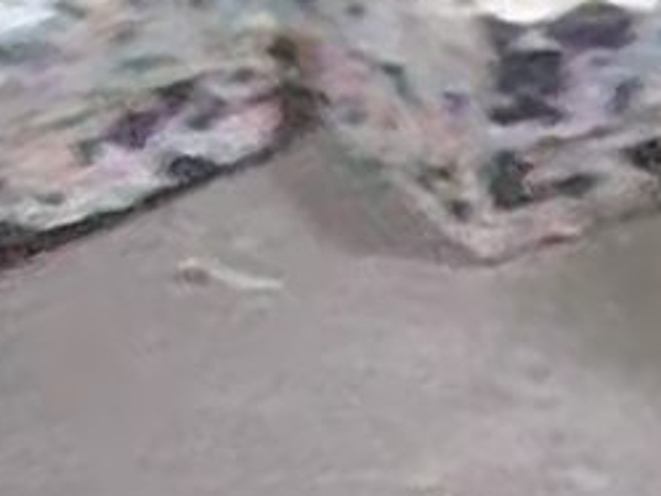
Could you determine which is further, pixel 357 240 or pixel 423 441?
pixel 357 240

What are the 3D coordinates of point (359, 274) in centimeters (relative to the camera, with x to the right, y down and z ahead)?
(1.0, 0.9, 65.4)

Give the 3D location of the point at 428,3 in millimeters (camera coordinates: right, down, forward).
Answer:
(33, -83, 647)

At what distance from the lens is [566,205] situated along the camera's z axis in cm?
67.2

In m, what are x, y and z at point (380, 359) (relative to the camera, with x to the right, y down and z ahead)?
(0.016, 0.036, 0.618)

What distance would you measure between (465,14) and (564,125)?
5.0cm

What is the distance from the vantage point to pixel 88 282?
25.47 inches

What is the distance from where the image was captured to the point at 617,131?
26.14 inches

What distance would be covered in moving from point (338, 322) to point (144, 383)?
7.2 centimetres

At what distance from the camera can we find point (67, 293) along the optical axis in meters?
0.64

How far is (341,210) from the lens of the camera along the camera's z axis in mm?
686

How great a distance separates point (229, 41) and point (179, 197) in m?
0.06

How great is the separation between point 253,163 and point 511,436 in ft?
0.54

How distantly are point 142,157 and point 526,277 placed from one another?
0.14 m

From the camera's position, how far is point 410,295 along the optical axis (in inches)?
25.63

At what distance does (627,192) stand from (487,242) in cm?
5.6

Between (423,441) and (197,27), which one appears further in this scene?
(197,27)

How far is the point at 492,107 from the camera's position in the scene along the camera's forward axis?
626 mm

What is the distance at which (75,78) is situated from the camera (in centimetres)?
62.9

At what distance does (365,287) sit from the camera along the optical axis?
650 mm
